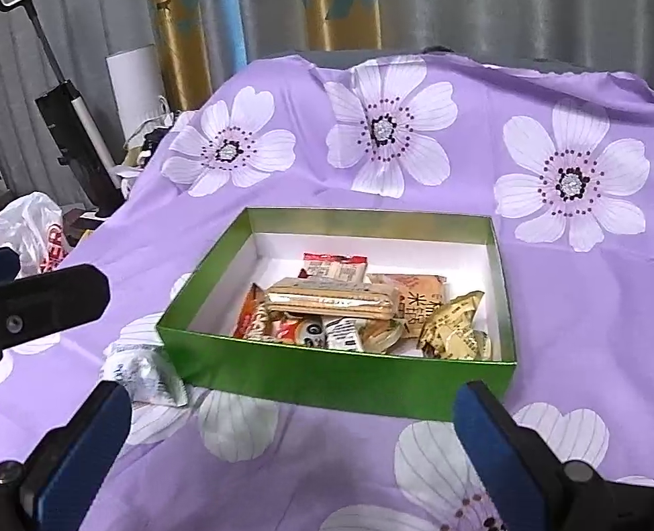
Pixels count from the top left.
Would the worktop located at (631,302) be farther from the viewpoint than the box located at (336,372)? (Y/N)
Y
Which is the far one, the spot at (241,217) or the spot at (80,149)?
The spot at (80,149)
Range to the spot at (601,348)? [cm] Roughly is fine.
32cm
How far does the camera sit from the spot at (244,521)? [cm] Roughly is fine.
23cm
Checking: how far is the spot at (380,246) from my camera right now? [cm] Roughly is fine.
44cm
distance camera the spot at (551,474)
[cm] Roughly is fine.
7cm
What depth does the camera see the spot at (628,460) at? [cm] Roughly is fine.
22cm
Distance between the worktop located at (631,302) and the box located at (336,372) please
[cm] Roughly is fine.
33cm
